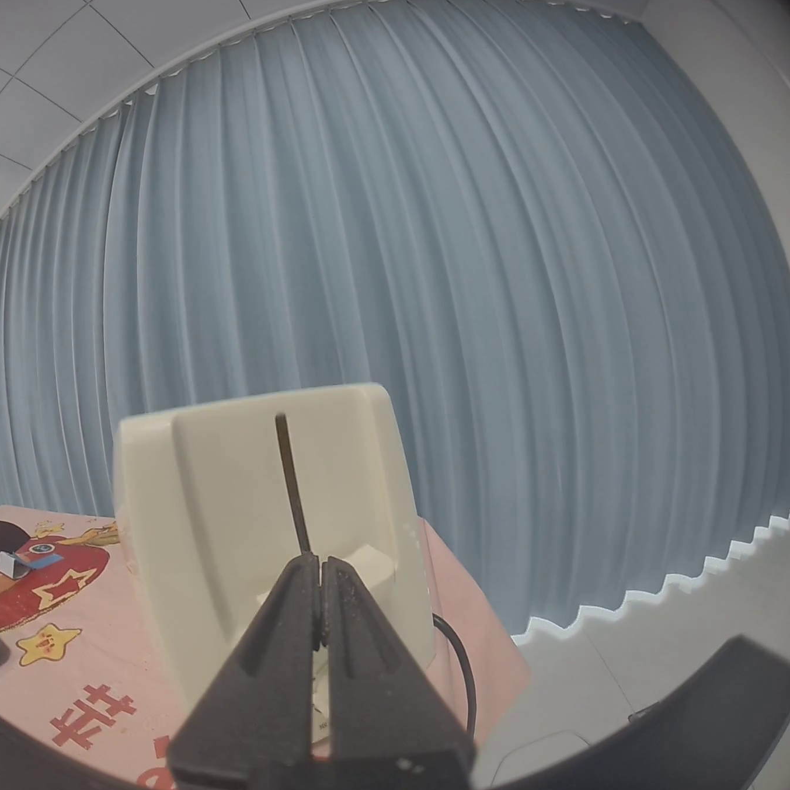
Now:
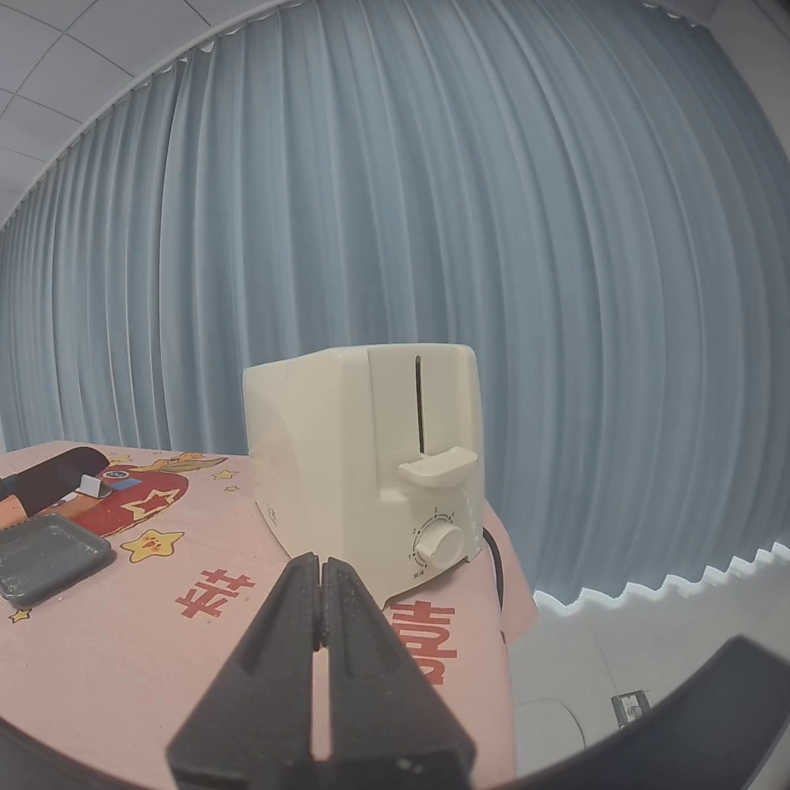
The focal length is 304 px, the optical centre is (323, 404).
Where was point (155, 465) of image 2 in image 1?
[84, 535]
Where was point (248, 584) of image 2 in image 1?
[129, 709]
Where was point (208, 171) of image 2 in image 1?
[149, 213]
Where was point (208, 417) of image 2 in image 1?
hidden
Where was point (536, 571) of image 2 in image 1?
[527, 599]
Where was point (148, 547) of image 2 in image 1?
[41, 647]
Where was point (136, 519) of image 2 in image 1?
[42, 608]
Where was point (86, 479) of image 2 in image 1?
[3, 556]
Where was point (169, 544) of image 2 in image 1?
[62, 645]
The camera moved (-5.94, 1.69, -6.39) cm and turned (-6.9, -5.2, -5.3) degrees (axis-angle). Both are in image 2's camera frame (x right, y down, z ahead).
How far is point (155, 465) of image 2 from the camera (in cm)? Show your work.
In image 1: (84, 535)
Lens distortion: too large to triangulate
Depth ≈ 52.0 cm
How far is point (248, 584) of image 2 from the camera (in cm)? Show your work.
In image 1: (129, 709)
Lens distortion: too large to triangulate
Depth ≈ 20.0 cm
